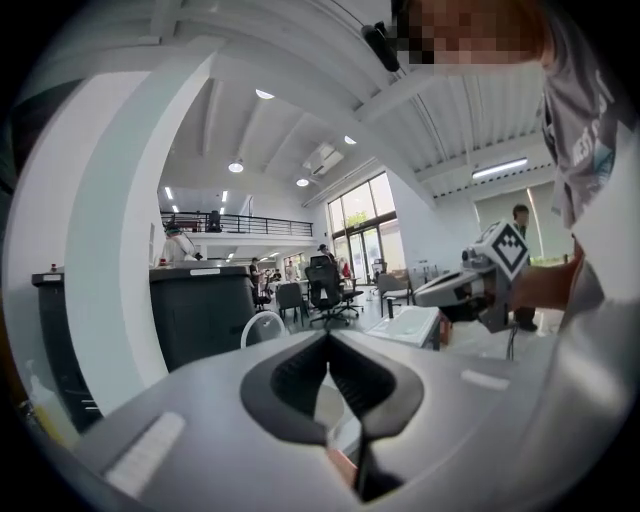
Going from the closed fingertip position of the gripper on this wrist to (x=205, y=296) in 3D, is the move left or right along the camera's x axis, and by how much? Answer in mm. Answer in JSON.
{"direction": "left", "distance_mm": 554}

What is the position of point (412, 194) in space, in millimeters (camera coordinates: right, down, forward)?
(2812, -1897, 4171)

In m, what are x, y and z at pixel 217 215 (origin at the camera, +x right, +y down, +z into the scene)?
(-4.093, -1.501, 5.007)

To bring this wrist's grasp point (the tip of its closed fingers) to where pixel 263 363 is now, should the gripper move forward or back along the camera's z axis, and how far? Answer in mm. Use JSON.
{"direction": "back", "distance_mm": 51}

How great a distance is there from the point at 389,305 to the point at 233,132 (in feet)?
18.905

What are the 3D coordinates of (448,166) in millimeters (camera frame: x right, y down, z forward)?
(2402, -1693, 2145)

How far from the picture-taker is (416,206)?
4.122 metres

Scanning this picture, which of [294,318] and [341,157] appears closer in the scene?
[294,318]

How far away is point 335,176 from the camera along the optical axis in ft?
18.637

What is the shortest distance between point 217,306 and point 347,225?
6094mm

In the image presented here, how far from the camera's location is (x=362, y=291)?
2937mm

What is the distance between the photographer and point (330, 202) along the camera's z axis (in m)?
6.969

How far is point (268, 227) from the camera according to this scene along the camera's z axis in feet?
20.233

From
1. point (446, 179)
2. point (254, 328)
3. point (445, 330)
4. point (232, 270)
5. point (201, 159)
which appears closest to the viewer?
point (232, 270)

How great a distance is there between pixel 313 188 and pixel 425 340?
23.707 feet

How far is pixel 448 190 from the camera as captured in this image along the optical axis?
330.4 cm

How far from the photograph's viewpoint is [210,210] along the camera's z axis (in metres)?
4.987

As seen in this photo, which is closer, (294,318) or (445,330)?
(445,330)

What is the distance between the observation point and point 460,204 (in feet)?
10.631

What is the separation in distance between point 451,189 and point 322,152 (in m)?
4.276

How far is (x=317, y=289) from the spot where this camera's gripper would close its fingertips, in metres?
2.331

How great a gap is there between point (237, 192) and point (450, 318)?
6.851 m

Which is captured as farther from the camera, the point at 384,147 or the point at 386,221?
the point at 386,221

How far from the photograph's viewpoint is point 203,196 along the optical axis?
4569 mm

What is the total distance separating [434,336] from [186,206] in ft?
23.694

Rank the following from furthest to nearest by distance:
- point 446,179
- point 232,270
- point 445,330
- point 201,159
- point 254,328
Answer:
point 201,159, point 446,179, point 445,330, point 254,328, point 232,270

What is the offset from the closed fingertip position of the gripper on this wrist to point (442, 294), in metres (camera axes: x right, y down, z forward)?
(0.166, 0.006, 0.073)
